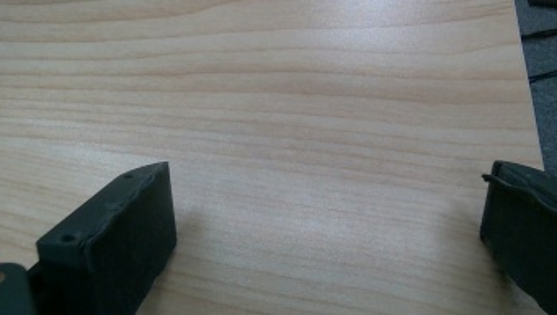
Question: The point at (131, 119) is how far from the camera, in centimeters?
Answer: 12.5 cm, roughly.

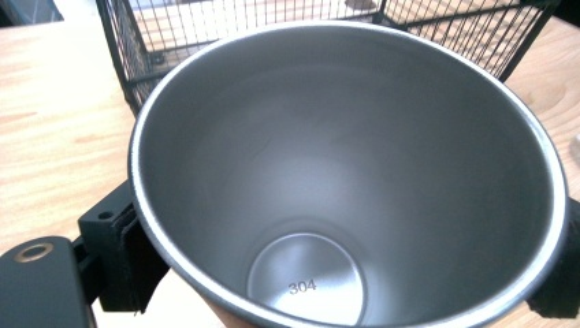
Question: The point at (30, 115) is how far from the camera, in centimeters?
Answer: 27.4 cm, roughly.

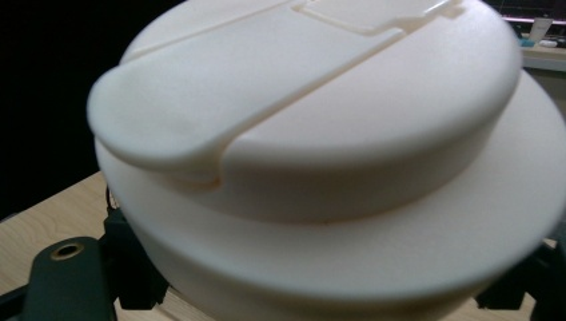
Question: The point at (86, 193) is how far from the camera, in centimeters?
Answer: 53.1 cm, roughly.

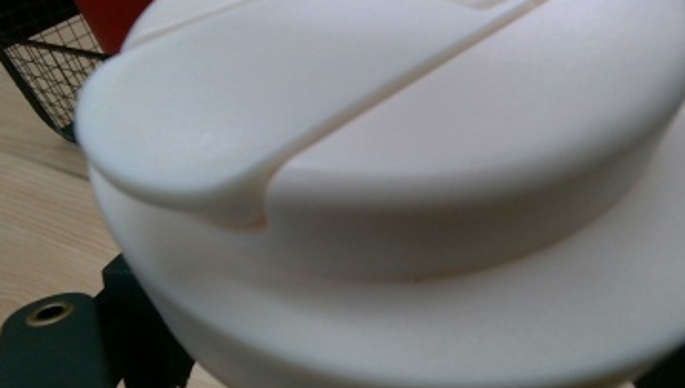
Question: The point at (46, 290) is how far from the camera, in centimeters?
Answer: 27.5 cm, roughly.

